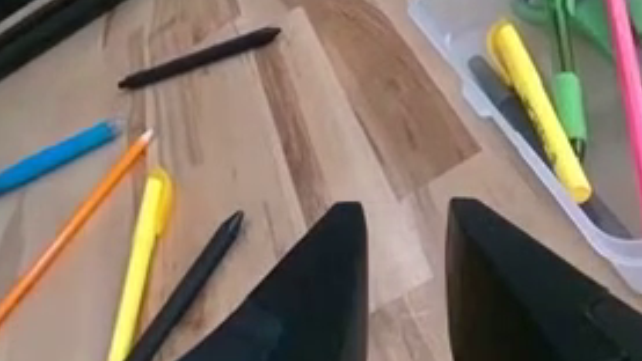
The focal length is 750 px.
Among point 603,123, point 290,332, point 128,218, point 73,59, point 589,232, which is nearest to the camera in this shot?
point 290,332

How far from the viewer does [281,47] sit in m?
0.491

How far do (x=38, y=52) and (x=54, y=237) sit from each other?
33.2cm

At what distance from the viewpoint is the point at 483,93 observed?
0.322 meters

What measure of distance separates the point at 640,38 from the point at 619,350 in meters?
0.282

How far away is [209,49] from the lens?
526mm

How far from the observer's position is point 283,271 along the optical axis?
80 mm

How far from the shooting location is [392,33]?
43.3cm

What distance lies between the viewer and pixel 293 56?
474 millimetres

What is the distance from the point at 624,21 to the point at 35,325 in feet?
1.099

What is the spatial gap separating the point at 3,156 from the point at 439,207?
41.3cm

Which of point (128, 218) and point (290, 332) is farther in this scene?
point (128, 218)

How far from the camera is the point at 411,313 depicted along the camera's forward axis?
0.293m

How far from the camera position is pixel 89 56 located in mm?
655

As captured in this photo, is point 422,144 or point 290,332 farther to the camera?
point 422,144

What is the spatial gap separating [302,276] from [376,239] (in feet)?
0.821

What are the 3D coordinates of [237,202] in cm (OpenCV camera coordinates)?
(-4.4, 1.1, 39.9)

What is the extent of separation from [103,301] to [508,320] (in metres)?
0.353

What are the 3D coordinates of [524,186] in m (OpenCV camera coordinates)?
(0.083, 0.002, 0.306)

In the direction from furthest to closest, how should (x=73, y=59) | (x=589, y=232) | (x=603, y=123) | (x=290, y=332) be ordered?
(x=73, y=59) > (x=603, y=123) > (x=589, y=232) > (x=290, y=332)

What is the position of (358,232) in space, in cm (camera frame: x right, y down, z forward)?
(0.5, 0.6, 9.2)

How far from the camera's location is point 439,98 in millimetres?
372
